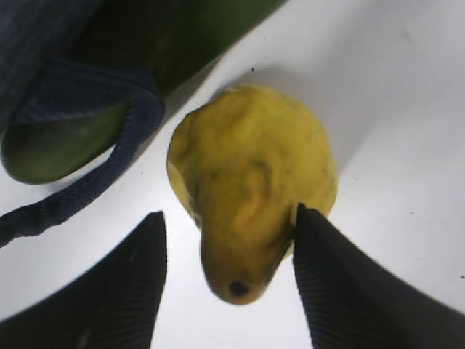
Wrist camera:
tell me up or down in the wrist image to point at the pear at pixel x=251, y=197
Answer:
Up
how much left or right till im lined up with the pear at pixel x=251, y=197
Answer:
0.6 centimeters to the right
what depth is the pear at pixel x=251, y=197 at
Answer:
11.3 centimeters
